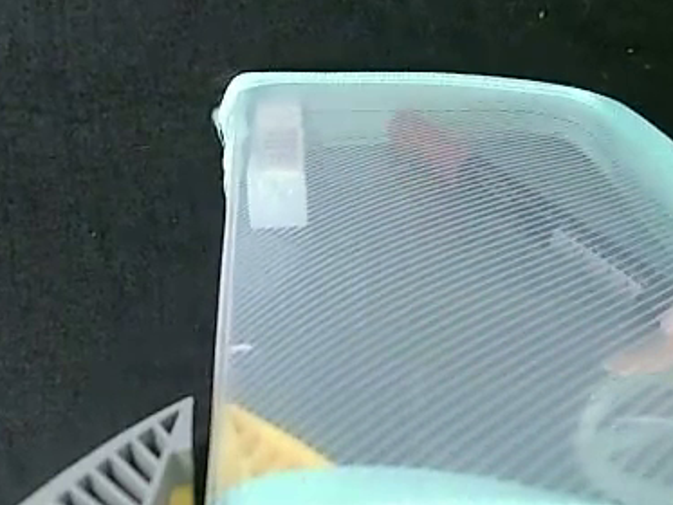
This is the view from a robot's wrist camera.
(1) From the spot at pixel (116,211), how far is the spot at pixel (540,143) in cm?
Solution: about 14.9 cm
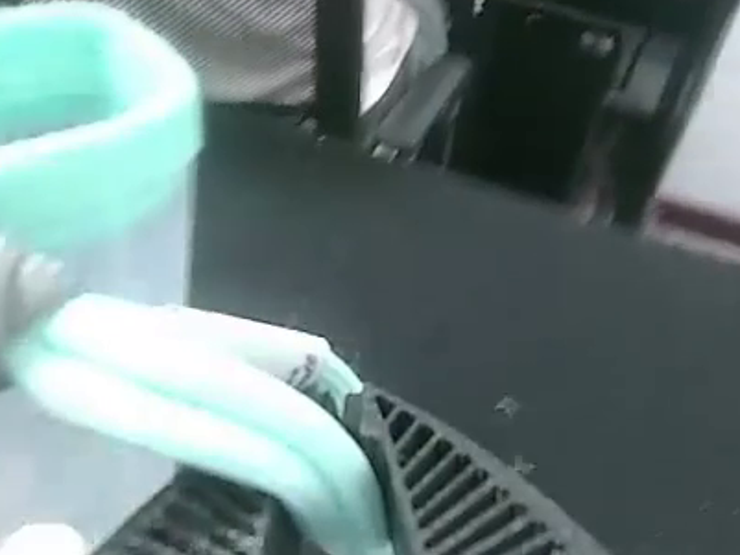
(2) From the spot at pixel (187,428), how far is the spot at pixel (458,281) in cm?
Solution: about 31.6 cm
